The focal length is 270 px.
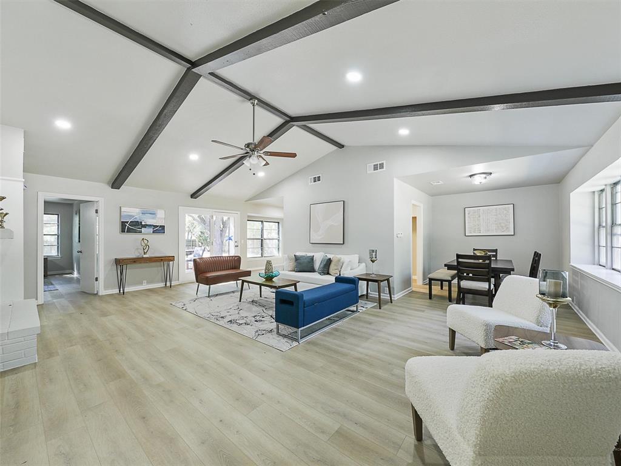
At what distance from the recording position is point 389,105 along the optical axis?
3791 mm

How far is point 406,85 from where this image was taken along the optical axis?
3.12 m

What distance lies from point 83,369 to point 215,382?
137 centimetres

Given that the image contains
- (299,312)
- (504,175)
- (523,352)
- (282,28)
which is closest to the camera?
(523,352)

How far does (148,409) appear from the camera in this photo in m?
2.03

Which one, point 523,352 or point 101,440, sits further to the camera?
point 101,440

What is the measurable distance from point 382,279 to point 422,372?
3425mm

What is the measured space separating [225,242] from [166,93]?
16.7 feet

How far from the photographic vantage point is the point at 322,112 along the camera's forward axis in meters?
4.50

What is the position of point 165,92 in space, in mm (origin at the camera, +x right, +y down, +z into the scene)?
(-2034, -1974, 3805)

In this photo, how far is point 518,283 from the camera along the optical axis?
2701 millimetres

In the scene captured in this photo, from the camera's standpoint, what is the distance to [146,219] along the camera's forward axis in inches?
261

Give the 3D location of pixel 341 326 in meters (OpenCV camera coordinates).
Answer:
(0.44, 1.31, 3.82)

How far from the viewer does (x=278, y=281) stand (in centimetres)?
488

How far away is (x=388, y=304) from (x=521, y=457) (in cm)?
403

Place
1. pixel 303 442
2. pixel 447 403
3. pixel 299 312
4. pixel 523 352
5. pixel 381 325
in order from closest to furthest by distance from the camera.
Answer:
pixel 523 352, pixel 447 403, pixel 303 442, pixel 299 312, pixel 381 325

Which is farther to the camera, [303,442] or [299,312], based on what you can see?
[299,312]

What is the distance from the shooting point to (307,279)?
18.7 feet

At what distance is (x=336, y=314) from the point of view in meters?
4.10

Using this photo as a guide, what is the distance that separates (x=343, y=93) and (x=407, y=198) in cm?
311

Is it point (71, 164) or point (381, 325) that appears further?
point (71, 164)

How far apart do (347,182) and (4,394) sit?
5.78 metres

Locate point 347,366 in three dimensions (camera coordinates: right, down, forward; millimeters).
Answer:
(359, 1308, 2646)
